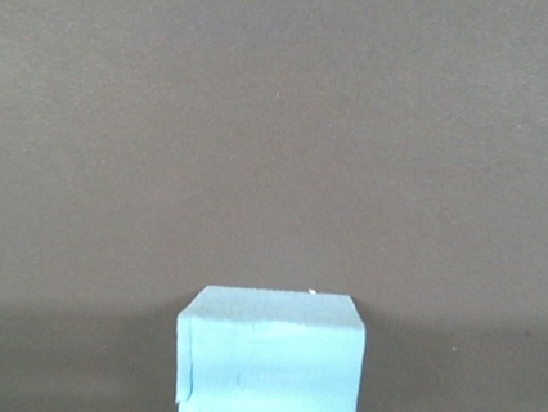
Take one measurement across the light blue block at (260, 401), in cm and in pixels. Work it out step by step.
Actual span ≈ 5.4 cm
Edges: (176, 395), (355, 408)
Span in the image = sqrt((355 - 176)^2 + (408 - 395)^2) = 179 px
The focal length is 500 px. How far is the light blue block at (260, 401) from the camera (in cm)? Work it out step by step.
Depth = focal length * actual span / span in the image = 500 * 5.4 / 179 = 15.1 cm
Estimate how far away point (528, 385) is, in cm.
20.7
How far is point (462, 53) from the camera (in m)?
0.19
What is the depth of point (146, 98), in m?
0.20
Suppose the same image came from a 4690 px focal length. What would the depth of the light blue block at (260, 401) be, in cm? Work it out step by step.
Depth = focal length * actual span / span in the image = 4690 * 5.4 / 179 = 141.5 cm
